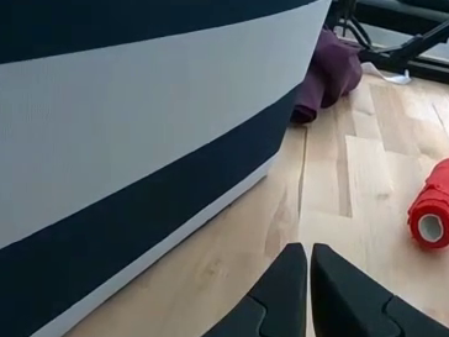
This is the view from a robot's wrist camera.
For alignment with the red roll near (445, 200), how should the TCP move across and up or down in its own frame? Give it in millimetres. Right: 123 millimetres / down: 56 millimetres
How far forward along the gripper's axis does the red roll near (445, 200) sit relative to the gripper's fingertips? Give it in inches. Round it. 7 inches
